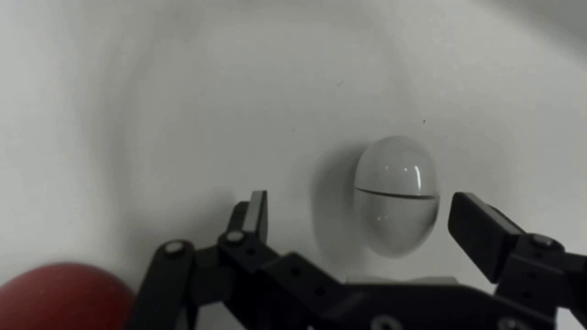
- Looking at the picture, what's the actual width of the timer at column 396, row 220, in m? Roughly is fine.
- 0.04 m
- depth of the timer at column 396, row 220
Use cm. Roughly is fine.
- 16 cm
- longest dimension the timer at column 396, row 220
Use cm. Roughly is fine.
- 6 cm
